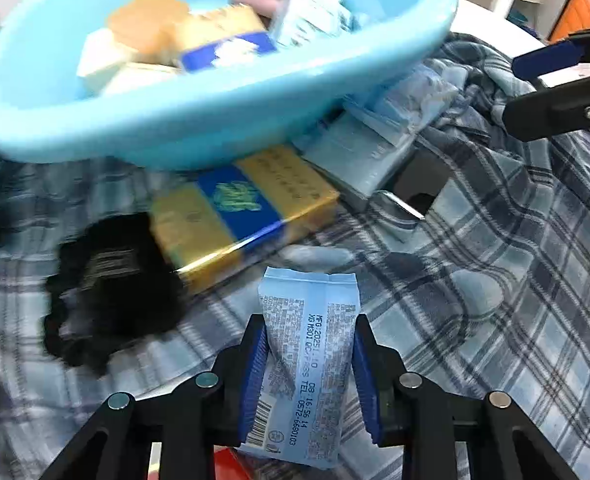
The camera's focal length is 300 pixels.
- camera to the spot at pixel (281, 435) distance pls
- roughly 10.3 centimetres
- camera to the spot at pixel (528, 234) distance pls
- roughly 16.9 centimetres
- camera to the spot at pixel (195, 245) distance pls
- roughly 14.0 centimetres
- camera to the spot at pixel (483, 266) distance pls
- roughly 16.3 centimetres
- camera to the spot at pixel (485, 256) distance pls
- roughly 16.5 centimetres
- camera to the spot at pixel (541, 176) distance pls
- roughly 17.5 centimetres
